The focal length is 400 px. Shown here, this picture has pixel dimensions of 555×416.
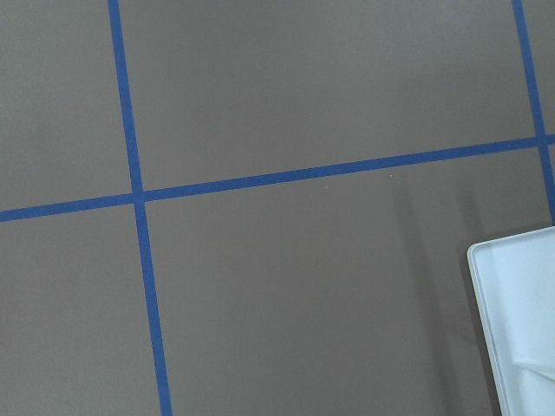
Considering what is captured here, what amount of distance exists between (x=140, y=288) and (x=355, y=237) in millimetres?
210

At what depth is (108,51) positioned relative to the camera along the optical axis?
1.275 ft

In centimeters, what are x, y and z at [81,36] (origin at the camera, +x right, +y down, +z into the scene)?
(-19.0, -16.8, 38.8)

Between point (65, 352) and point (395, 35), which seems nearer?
point (65, 352)

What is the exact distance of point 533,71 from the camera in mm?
404

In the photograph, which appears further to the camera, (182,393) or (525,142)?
(525,142)

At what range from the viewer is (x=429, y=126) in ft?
1.303

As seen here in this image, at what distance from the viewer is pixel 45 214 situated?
37.8cm

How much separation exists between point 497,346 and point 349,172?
8.65 inches

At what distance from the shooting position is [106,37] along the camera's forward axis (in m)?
0.389

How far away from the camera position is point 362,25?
40.0 cm

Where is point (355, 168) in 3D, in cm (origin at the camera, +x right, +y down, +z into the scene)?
(7.5, -4.1, 39.2)

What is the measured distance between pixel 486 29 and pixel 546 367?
1.111 ft

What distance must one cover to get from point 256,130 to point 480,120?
0.223m

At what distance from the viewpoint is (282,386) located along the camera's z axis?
0.379 m

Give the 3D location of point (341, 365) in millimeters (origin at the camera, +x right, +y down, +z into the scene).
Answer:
(60, 147, 382)

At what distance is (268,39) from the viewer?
1.298ft

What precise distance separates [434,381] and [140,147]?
14.13 inches

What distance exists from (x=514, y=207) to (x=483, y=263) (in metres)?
0.064

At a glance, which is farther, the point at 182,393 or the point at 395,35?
the point at 395,35

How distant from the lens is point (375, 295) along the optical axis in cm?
38.6
